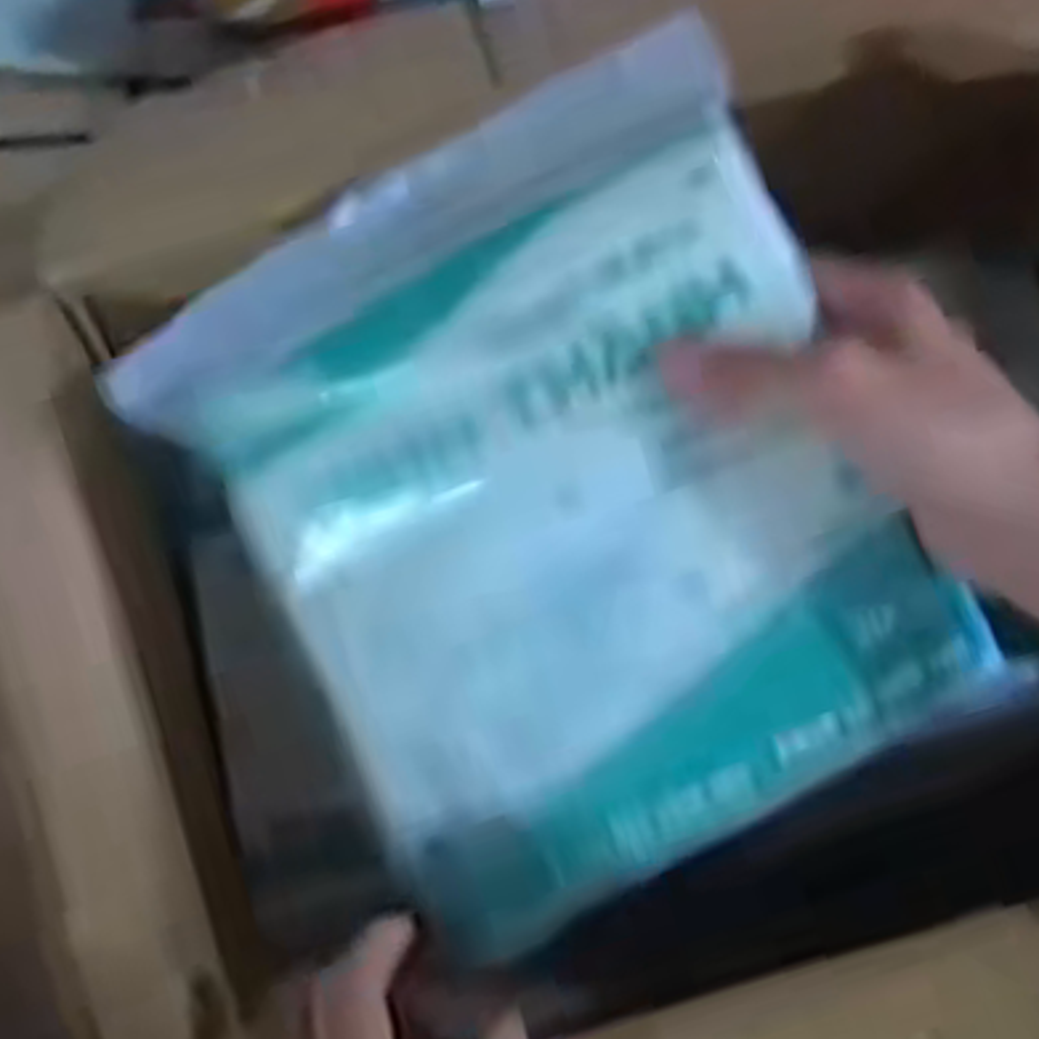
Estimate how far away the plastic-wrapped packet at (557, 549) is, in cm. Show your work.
Edge pixels: (378, 175), (741, 835)
True span ≈ 24.2 cm
Span in pixels = sqrt((741 - 378)^2 + (835 - 175)^2) = 753 px
Focal length ≈ 1640 px
Distance = focal length * true span / span in pixels = 1640 * 24.2 / 753 = 52.7 cm
